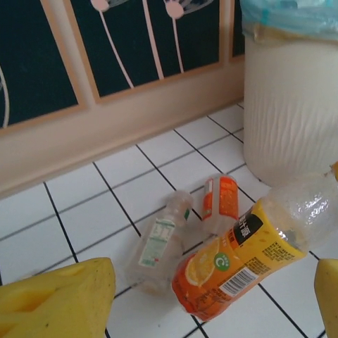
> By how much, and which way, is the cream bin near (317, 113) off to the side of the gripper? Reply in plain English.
Lining my fingers up with the cream bin near (317, 113) takes a sideways move of 15.0 cm right.
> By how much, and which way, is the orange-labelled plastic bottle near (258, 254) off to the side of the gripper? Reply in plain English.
Lining my fingers up with the orange-labelled plastic bottle near (258, 254) takes a sideways move of 3.7 cm right.
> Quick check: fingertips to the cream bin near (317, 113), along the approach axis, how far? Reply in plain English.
The forward distance from the fingertips along the approach axis to the cream bin near (317, 113) is 32.2 cm.
